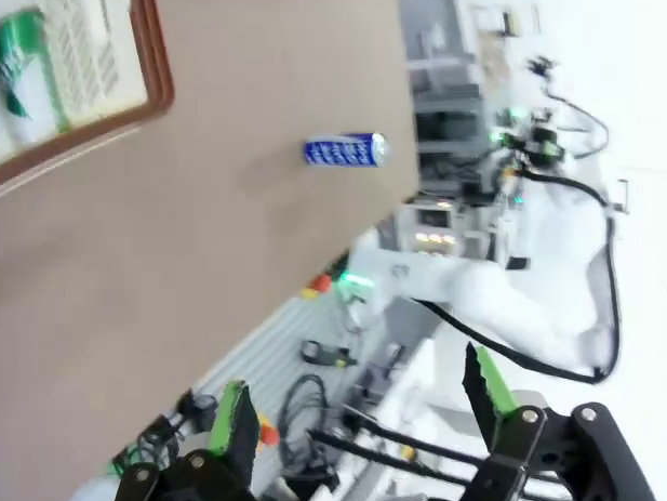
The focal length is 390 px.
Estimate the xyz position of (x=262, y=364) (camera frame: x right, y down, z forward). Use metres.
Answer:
(-0.151, 0.240, 0.800)

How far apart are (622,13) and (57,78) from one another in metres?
4.376

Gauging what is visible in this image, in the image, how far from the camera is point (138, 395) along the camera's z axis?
0.419 metres

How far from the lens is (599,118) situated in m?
3.215

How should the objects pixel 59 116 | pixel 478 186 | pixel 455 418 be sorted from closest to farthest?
pixel 59 116
pixel 455 418
pixel 478 186

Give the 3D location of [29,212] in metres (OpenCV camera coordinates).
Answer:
(-0.291, -0.038, 0.296)

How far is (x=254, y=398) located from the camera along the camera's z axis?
0.792m

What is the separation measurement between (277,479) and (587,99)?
4157 mm

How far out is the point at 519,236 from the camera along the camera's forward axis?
2694 mm

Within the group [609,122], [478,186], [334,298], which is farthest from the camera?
[609,122]

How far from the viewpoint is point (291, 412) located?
897 mm

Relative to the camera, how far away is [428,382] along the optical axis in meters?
1.358

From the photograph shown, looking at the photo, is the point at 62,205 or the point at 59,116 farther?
the point at 62,205

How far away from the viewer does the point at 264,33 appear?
0.512 metres

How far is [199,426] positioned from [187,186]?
1.441 feet

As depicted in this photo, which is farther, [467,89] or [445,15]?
[445,15]

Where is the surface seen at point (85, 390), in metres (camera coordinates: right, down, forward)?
(-0.276, 0.153, 0.357)

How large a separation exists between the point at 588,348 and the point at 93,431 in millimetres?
880

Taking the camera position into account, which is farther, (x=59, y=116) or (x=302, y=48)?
(x=302, y=48)

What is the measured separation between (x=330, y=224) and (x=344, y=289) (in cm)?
32.4

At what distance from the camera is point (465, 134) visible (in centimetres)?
260.4

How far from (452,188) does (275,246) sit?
2.290 metres

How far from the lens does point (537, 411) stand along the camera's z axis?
0.289 ft
